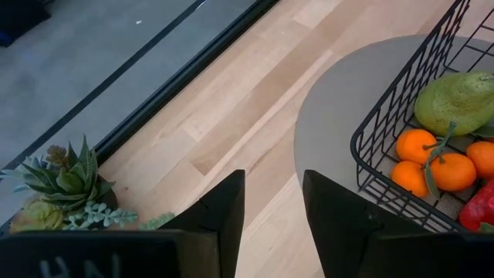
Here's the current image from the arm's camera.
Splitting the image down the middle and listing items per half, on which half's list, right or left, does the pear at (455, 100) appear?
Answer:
right
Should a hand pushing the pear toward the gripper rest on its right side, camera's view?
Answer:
yes
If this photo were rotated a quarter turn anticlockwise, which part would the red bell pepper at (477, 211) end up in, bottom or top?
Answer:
top
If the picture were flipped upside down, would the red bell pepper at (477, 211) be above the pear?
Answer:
yes
